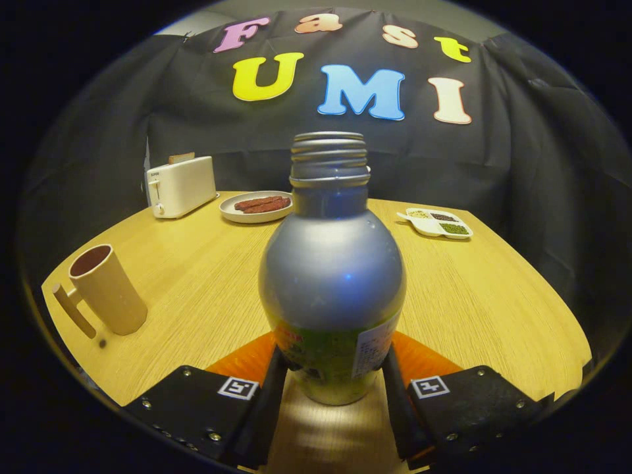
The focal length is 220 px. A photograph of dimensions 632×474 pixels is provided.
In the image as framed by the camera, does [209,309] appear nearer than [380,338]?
No

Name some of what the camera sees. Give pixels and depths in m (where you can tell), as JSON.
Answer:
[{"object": "uncapped silver bottle", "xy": [332, 276], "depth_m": 0.068}, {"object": "worktop", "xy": [490, 296], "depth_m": 0.220}, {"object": "cup", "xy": [106, 289]}]

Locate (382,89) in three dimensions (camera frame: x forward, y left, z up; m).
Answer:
(0.590, -0.225, 0.634)

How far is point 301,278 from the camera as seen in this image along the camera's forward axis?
71mm

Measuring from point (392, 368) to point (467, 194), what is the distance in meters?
0.837

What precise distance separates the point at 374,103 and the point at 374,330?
33.00 inches

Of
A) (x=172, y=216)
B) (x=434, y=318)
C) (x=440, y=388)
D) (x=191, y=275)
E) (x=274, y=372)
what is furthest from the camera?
(x=172, y=216)

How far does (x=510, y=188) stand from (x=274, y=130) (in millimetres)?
952

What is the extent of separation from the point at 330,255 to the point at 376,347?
5.5cm

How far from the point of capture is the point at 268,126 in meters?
0.744

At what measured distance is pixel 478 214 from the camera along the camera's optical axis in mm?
658

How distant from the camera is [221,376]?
7.1 centimetres

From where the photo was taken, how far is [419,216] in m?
0.477

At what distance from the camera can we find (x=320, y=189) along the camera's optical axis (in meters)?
0.072

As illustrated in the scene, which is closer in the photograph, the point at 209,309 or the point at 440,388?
the point at 440,388

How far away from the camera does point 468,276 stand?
27.2 centimetres

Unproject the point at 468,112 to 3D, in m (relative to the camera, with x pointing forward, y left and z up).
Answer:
(0.529, -0.560, 0.567)

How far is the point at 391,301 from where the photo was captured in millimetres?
74
